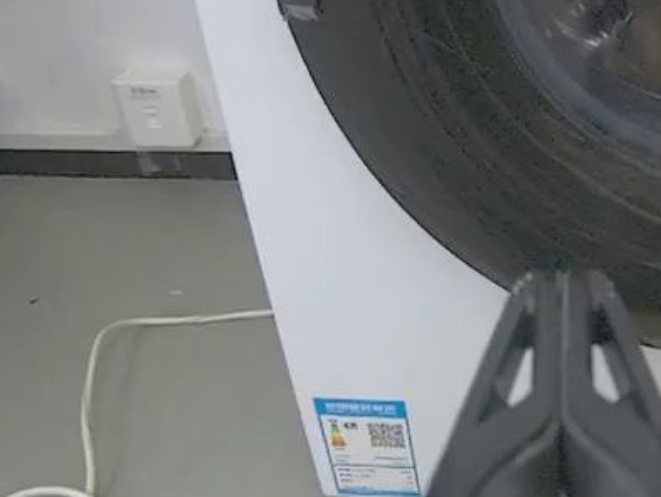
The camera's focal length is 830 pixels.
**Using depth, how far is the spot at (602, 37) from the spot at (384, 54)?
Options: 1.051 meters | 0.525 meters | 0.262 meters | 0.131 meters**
0.131 meters

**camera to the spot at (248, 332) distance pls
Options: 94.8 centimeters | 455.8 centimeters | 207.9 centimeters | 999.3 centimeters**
94.8 centimeters

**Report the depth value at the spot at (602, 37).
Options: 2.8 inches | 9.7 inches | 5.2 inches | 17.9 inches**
17.9 inches

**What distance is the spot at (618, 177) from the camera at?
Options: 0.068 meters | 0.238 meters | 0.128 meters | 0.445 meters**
0.445 meters

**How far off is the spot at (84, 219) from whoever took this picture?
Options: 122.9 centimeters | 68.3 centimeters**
122.9 centimeters

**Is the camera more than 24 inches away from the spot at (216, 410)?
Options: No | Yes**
Yes

